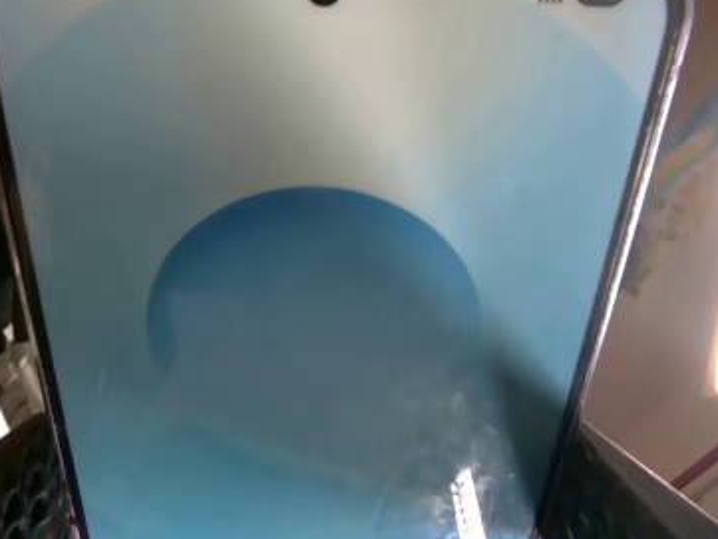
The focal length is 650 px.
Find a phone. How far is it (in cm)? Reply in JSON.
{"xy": [329, 116], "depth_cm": 6.7}
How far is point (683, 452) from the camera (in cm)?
246.6
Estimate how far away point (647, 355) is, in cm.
254.3
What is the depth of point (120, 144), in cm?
6.8
